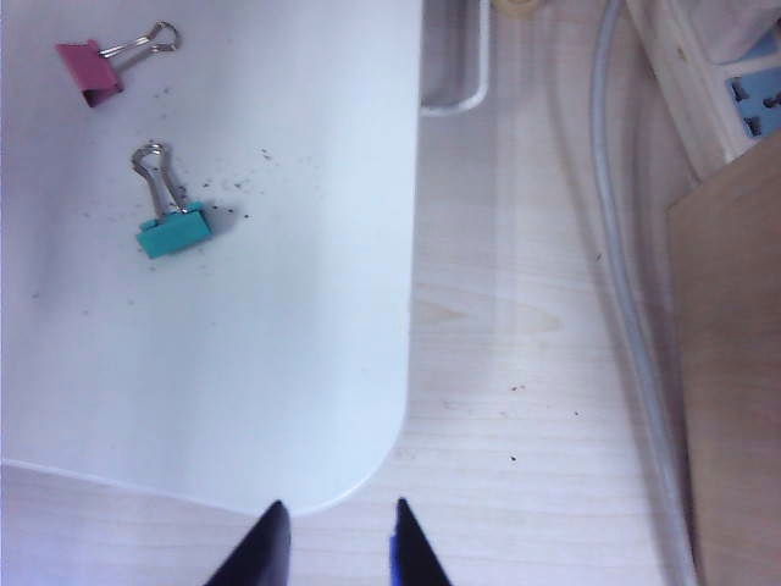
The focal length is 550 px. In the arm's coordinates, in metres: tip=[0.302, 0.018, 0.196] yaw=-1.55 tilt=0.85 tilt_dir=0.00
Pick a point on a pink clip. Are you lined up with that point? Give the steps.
Pink clip: pixel (95, 78)
Spot straight below the gripper: (368, 482)
Offset right in the image: about -0.118 m
Offset up in the image: about 0.158 m
Image right, in the arm's axes = (cos(yaw), sin(yaw)) = (cos(-1.55), sin(-1.55)) = (0.021, -1.000)
Image up, in the arm's axes = (-sin(yaw), cos(yaw)) = (1.000, 0.021)
Move = offset right * image right + offset up * image up = -0.118 * (0.021, -1.000) + 0.158 * (1.000, 0.021) = (0.156, 0.121) m
New position = tip + move = (0.302, 0.018) + (0.156, 0.121) = (0.458, 0.139) m
Length of the move = sqrt(0.156^2 + 0.121^2) = 0.197 m
Lined up (within 0.02 m)? 0.197 >= 0.02, so no
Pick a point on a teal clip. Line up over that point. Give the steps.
Teal clip: pixel (177, 228)
Spot straight below the gripper: (368, 482)
Offset right in the image: about -0.076 m
Offset up in the image: about 0.093 m
Image right, in the arm's axes = (cos(yaw), sin(yaw)) = (cos(-1.55), sin(-1.55)) = (0.021, -1.000)
Image up, in the arm's axes = (-sin(yaw), cos(yaw)) = (1.000, 0.021)
Move = offset right * image right + offset up * image up = -0.076 * (0.021, -1.000) + 0.093 * (1.000, 0.021) = (0.091, 0.078) m
New position = tip + move = (0.302, 0.018) + (0.091, 0.078) = (0.393, 0.096) m
Length of the move = sqrt(0.091^2 + 0.078^2) = 0.120 m
Lined up before moving (within 0.02 m)? 0.120 >= 0.02, so no
